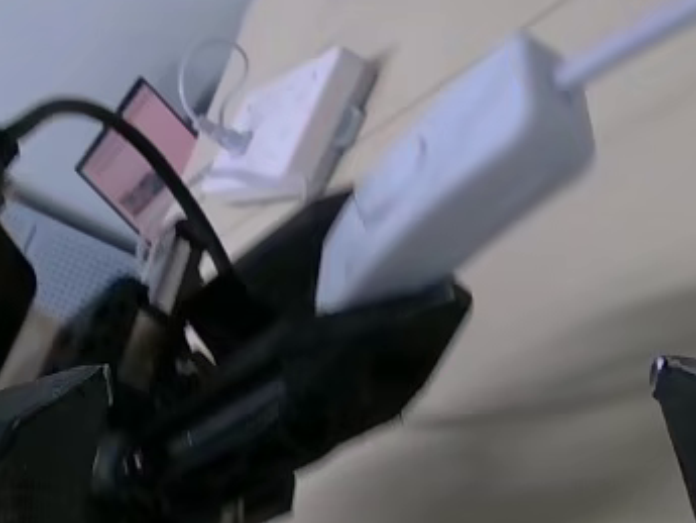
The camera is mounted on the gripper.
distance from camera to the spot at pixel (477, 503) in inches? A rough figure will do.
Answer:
9
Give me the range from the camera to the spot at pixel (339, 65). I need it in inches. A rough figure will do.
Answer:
18
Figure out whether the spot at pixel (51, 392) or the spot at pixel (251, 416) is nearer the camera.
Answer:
spot at pixel (51, 392)
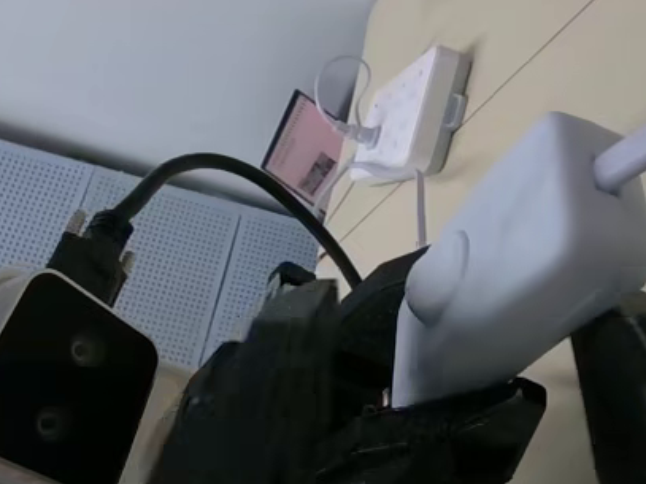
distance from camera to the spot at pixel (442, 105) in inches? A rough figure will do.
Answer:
16
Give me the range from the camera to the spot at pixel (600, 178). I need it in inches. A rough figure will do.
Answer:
3
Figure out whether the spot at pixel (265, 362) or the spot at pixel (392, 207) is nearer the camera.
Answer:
spot at pixel (265, 362)
